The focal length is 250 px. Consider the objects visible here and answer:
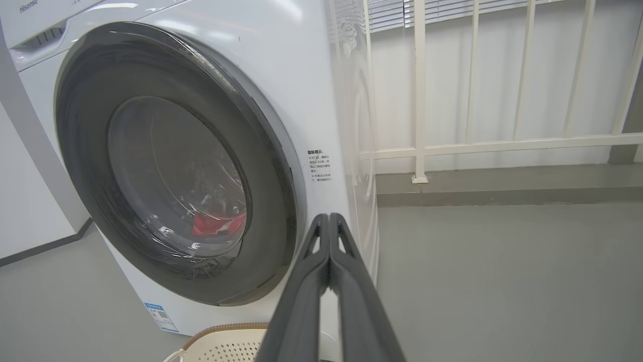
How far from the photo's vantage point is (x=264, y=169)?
32.5 cm

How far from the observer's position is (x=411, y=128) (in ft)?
4.201

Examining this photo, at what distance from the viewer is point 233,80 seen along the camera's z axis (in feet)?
0.951

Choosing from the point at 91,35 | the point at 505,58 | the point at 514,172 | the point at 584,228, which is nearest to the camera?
the point at 91,35

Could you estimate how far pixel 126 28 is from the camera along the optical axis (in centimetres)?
29.0

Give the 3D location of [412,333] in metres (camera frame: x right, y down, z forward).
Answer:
(0.236, 0.338, 0.621)

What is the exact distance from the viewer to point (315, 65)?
11.68 inches

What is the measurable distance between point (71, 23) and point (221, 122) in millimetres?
317

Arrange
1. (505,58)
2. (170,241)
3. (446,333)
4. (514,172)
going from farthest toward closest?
(514,172) > (505,58) > (446,333) > (170,241)

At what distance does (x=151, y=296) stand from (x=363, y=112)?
714 mm

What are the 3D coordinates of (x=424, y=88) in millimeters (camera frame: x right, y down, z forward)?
(475, -511, 1108)

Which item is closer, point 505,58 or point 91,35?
point 91,35

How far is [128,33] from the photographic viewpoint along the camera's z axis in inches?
11.44

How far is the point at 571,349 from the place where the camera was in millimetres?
511

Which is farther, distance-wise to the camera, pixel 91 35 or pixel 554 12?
pixel 554 12

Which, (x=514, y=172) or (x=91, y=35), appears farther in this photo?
(x=514, y=172)

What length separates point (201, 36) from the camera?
0.318 m

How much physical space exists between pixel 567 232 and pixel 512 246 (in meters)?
0.237

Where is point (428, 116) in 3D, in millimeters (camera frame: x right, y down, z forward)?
(555, -433, 1250)

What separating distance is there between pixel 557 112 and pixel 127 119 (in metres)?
1.576

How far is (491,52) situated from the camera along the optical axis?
41.89 inches

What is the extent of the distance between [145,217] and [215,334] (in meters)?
0.300

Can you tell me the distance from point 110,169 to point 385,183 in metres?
1.163
